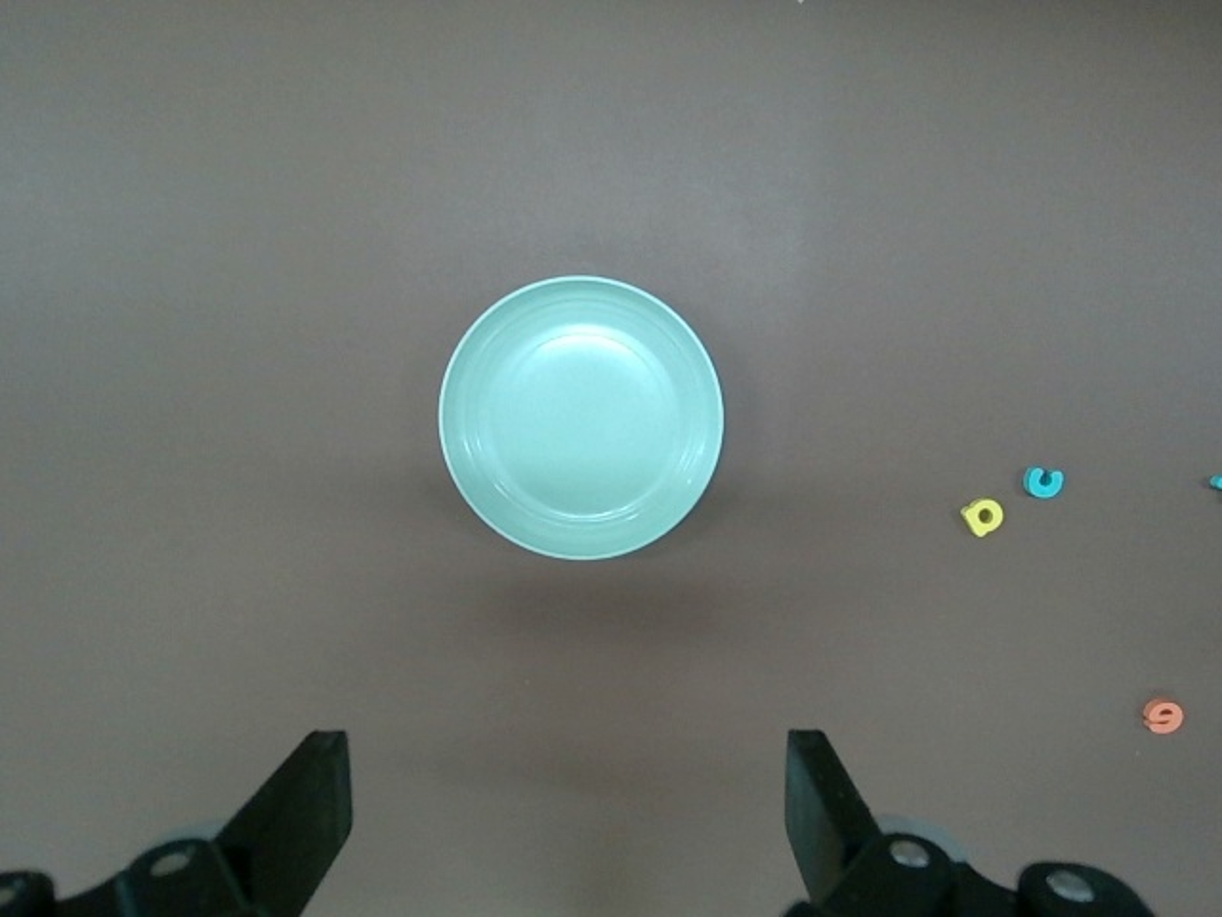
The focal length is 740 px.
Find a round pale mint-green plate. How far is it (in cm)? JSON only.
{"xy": [579, 419], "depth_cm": 53.3}
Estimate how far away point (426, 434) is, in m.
0.542
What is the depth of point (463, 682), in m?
0.574
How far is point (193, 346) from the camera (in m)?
0.534
